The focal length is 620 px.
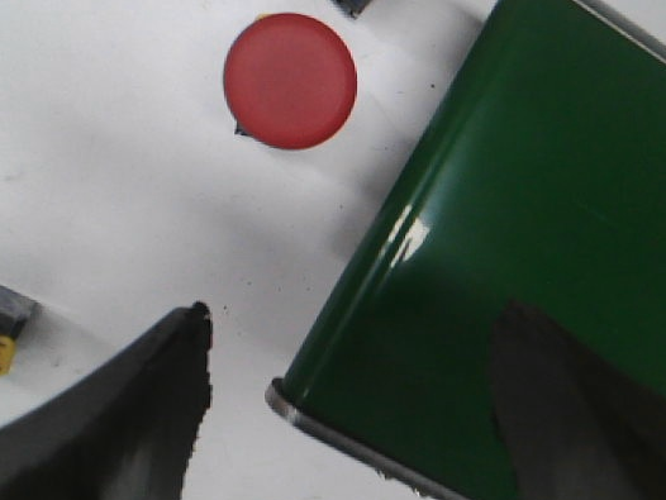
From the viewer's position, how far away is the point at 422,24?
250 millimetres

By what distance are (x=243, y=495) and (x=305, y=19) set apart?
19.4cm

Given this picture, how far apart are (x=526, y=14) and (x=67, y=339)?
0.206m

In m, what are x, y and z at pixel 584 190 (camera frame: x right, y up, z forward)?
(0.081, 0.019, 0.196)

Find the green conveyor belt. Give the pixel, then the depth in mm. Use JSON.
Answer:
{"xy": [557, 209], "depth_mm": 196}

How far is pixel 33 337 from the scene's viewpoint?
24.9 cm

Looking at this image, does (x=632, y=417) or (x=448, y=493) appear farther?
(x=448, y=493)

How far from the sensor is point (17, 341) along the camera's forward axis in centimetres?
24.8

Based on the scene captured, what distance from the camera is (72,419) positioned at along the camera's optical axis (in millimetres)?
81

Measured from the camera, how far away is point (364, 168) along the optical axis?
254 mm

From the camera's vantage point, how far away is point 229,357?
0.259 metres

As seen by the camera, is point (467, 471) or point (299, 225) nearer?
point (467, 471)

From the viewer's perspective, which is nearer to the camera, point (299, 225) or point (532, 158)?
point (532, 158)

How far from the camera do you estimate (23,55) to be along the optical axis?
23.5 centimetres

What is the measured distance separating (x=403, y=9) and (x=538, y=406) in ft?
0.633

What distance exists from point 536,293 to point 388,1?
13.3 cm

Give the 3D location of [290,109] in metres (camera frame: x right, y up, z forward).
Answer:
(-0.012, 0.040, 0.177)

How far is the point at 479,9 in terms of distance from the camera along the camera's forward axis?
9.90 inches

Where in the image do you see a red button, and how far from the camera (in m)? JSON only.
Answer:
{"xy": [289, 80], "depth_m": 0.176}
